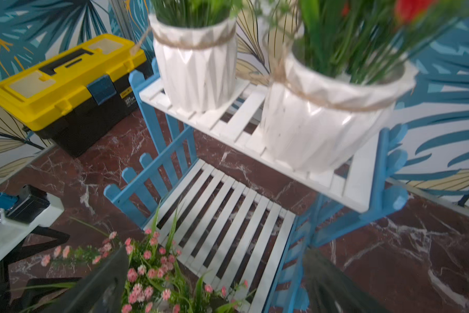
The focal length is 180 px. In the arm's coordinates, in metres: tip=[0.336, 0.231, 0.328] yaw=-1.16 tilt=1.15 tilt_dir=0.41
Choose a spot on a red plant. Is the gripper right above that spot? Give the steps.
Red plant: at (405, 12)
Going straight down, the gripper lands at: (213, 286)
Offset right in the image ≈ 0.089 m
Offset up in the image ≈ 0.082 m
Image right, in the arm's axes = (cos(yaw), sin(yaw)) = (cos(-1.16), sin(-1.16)) = (0.399, -0.917)
Image up, in the arm's axes = (-sin(yaw), cos(yaw)) = (0.917, 0.399)
Move = offset right * image right + offset up * image up = 0.089 * (0.399, -0.917) + 0.082 * (0.917, 0.399) = (0.111, -0.049) m
Target = tip + move = (0.336, 0.231) + (0.111, -0.049) = (0.447, 0.182) m
Length of the move = sqrt(0.111^2 + (-0.049)^2) = 0.121 m
Lined up (within 0.02 m)? 0.121 >= 0.02, so no
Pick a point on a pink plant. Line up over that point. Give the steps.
Pink plant: at (133, 274)
Going straight down, the gripper lands at: (213, 286)
Offset right in the image ≈ -0.102 m
Offset up in the image ≈ 0.011 m
Image right, in the arm's axes = (cos(yaw), sin(yaw)) = (cos(-1.16), sin(-1.16)) = (0.399, -0.917)
Image up, in the arm's axes = (-sin(yaw), cos(yaw)) = (0.917, 0.399)
Move = offset right * image right + offset up * image up = -0.102 * (0.399, -0.917) + 0.011 * (0.917, 0.399) = (-0.031, 0.098) m
Target = tip + move = (0.336, 0.231) + (-0.031, 0.098) = (0.305, 0.329) m
Length of the move = sqrt((-0.031)^2 + 0.098^2) = 0.103 m
Lined up to begin with (within 0.02 m)? 0.103 >= 0.02, so no
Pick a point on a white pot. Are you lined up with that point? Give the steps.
White pot: at (197, 72)
Going straight down, the gripper lands at: (213, 286)
Offset right in the image ≈ -0.020 m
Offset up in the image ≈ 0.145 m
Image right, in the arm's axes = (cos(yaw), sin(yaw)) = (cos(-1.16), sin(-1.16)) = (0.399, -0.917)
Image up, in the arm's axes = (-sin(yaw), cos(yaw)) = (0.917, 0.399)
Move = offset right * image right + offset up * image up = -0.020 * (0.399, -0.917) + 0.145 * (0.917, 0.399) = (0.125, 0.076) m
Target = tip + move = (0.336, 0.231) + (0.125, 0.076) = (0.461, 0.307) m
Length of the move = sqrt(0.125^2 + 0.076^2) = 0.146 m
Lined up (within 0.02 m)? 0.146 >= 0.02, so no
